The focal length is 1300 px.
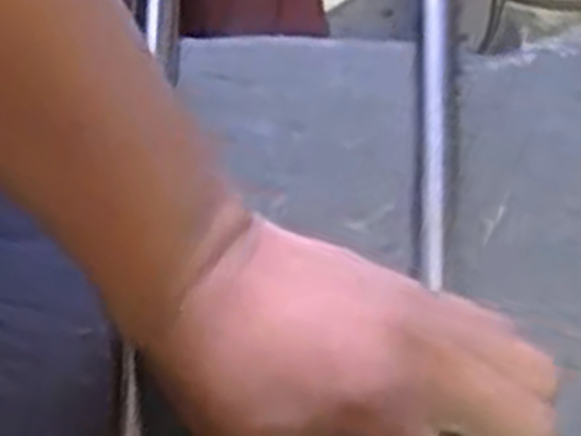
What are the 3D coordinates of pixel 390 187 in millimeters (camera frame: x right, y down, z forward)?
(41, -12, 527)

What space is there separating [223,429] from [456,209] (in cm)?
14.5

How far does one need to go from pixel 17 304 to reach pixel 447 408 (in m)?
0.185

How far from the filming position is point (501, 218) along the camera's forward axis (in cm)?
52.5

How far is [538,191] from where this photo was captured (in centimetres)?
53.0

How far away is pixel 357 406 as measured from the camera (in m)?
0.417

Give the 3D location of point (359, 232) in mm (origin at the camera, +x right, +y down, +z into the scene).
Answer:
(28, 6, 521)

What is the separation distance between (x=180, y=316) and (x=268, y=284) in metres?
0.034

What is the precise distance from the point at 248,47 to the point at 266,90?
0.023m

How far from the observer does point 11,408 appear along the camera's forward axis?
510mm

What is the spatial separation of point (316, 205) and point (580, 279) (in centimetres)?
11.0

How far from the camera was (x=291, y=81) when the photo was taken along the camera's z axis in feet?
1.790

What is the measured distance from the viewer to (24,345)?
0.518 metres

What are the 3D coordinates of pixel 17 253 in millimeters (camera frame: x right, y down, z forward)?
(-109, 14, 525)

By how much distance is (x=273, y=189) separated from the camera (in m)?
0.530

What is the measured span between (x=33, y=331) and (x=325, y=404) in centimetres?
15.1

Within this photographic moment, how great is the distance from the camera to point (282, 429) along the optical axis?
0.426 meters

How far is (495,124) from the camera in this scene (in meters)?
0.538
